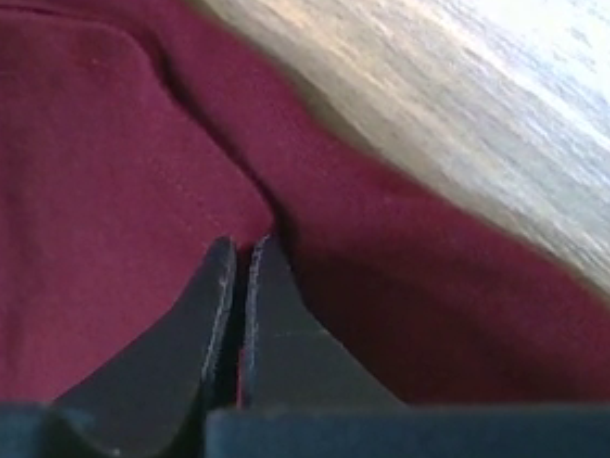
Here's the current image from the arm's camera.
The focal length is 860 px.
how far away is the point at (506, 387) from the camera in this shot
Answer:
13.6 centimetres
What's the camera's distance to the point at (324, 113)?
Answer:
16.1 centimetres
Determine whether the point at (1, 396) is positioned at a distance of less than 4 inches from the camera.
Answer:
Nope
